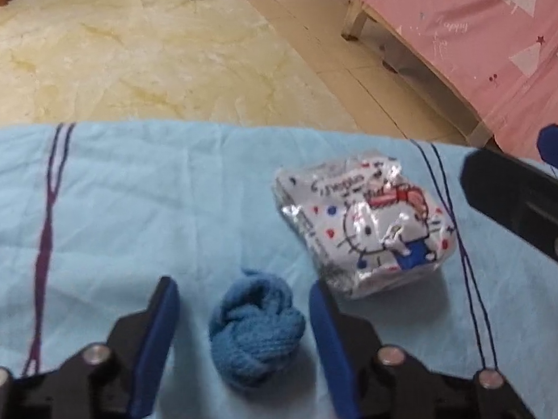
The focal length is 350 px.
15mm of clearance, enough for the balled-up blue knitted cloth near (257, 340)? No.
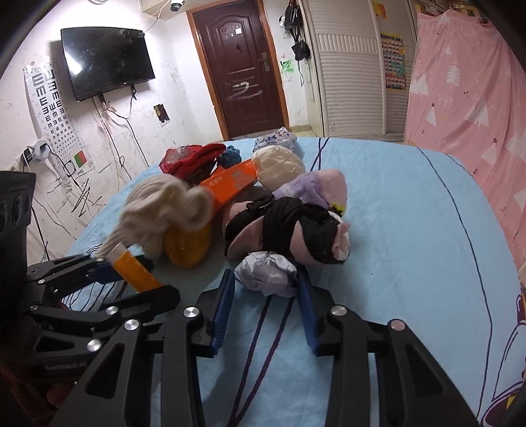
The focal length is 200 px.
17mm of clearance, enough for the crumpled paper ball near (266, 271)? No.
